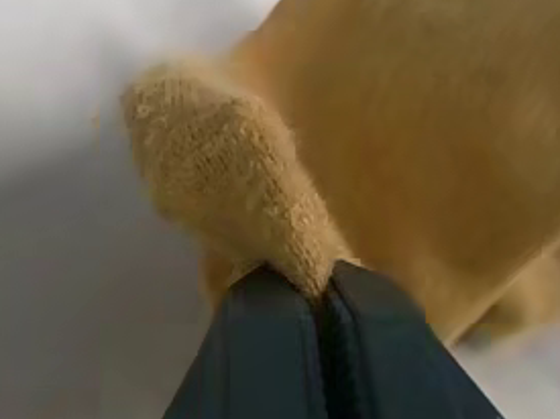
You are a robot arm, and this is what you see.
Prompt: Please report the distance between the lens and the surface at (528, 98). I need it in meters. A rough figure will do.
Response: 0.14 meters

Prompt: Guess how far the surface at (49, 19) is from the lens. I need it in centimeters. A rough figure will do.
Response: 21 centimeters

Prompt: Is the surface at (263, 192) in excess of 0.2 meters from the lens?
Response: no

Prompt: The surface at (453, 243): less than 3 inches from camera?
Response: no

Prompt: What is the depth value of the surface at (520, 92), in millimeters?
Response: 136 millimeters

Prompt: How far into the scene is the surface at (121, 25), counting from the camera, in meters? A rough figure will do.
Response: 0.23 meters

